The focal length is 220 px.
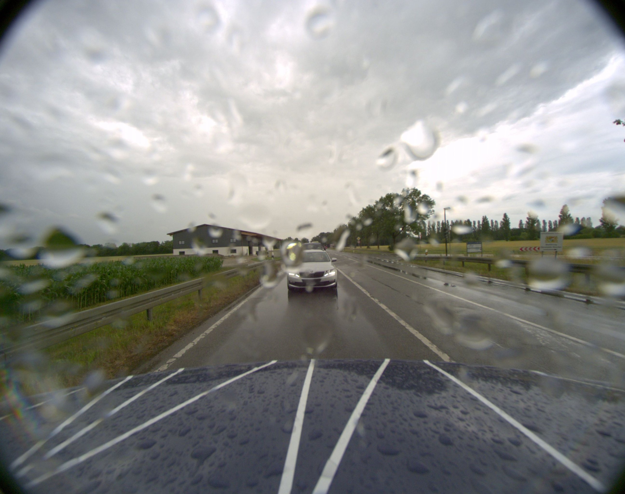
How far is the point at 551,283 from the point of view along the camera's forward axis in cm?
866

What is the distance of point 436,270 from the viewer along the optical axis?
44.2 ft

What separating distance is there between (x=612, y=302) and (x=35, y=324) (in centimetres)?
1816

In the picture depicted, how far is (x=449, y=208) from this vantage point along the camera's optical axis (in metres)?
20.4

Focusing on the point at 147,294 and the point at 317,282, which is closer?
the point at 317,282

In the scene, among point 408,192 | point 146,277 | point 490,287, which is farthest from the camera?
point 408,192

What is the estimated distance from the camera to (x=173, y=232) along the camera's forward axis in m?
69.2

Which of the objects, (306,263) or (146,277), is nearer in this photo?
(306,263)

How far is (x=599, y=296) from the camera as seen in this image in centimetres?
621

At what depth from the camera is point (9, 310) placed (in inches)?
298

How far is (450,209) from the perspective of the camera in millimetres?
20631

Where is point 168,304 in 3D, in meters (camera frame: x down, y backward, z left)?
(1.20, -4.81, 3.19)

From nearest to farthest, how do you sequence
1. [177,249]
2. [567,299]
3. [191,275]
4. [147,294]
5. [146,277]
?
[567,299] → [147,294] → [146,277] → [191,275] → [177,249]

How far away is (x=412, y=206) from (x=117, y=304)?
4411 cm

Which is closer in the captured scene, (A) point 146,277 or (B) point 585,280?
(B) point 585,280

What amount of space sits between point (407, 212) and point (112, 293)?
4946cm

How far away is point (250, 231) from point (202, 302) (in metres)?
65.1

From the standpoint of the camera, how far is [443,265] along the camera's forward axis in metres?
15.9

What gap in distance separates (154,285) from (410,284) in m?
15.2

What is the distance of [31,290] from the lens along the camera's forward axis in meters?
8.06

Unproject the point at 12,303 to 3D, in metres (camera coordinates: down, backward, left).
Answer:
(1.86, -7.60, 10.45)

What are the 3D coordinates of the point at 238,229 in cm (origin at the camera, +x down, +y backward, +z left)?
(-627, -7022, 2413)

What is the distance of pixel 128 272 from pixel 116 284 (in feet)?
7.16
